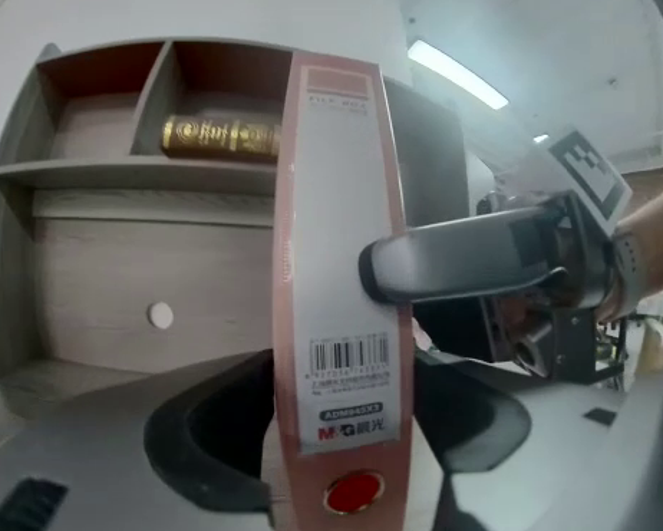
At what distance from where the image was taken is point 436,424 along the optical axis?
0.215ft

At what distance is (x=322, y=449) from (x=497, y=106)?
2.723 metres

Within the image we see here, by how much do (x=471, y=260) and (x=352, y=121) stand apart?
0.079 metres

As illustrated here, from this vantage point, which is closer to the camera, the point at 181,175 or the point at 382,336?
the point at 382,336

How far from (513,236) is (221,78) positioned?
1.551 ft

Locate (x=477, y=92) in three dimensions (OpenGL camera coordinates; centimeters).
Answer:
(132.5, 156.3, -138.1)

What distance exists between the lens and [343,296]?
8.3 centimetres

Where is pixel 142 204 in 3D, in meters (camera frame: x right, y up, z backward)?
(-0.316, 0.096, -0.289)

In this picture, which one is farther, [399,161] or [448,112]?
[399,161]

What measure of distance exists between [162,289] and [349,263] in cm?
38.2

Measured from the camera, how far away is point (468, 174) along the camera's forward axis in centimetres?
36.6

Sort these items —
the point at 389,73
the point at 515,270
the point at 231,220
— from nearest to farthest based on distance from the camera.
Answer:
the point at 515,270 → the point at 231,220 → the point at 389,73

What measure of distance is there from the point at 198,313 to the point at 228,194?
212 millimetres

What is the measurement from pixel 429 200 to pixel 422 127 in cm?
17.7

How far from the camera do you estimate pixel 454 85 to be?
59.79 inches

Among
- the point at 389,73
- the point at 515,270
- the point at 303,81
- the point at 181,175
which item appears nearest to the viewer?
the point at 515,270

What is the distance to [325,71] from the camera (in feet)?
0.291

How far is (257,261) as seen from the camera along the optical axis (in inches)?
14.69

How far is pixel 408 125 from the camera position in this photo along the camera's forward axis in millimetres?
426

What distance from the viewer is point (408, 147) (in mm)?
465

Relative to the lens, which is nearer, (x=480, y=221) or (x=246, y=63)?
(x=480, y=221)

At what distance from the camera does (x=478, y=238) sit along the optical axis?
66mm

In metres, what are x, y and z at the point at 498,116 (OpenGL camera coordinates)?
(2.086, 1.832, -1.915)
